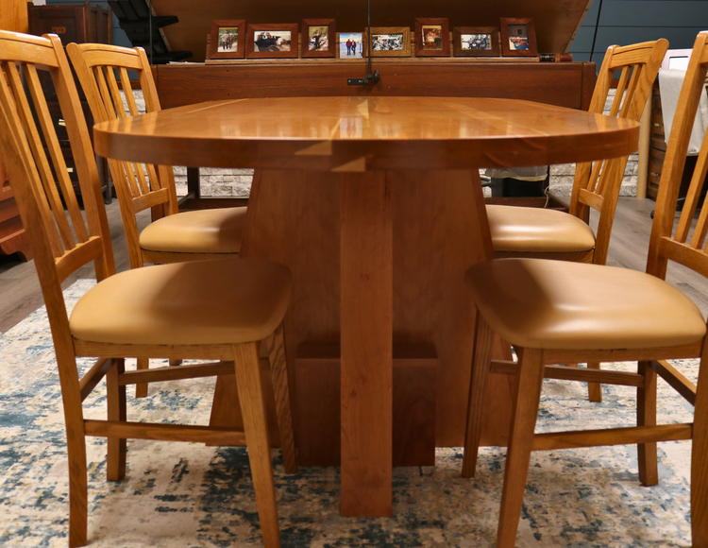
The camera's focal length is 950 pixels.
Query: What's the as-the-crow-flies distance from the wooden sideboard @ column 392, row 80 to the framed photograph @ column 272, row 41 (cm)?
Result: Approx. 60 cm.
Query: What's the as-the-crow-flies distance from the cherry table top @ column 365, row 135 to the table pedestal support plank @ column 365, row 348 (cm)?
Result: Approx. 52 cm.
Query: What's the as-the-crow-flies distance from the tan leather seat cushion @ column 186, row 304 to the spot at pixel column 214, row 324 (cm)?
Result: Approx. 10 cm.
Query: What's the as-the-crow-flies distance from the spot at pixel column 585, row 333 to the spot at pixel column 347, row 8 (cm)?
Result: Approx. 267 cm.
